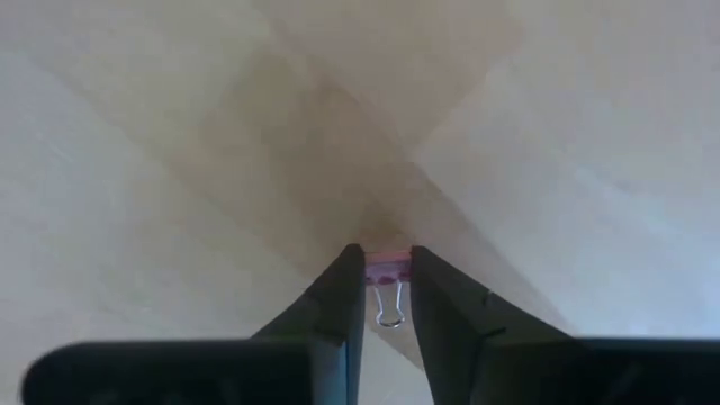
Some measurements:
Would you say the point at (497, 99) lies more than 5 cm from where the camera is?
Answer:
yes
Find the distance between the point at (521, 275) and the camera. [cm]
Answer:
About 12.0 cm from the camera.
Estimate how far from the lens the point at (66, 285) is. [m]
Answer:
About 0.111 m from the camera.
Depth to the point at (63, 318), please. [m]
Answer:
I'd say 0.114 m.
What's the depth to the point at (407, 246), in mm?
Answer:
115 mm or so.
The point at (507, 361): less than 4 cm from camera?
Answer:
no
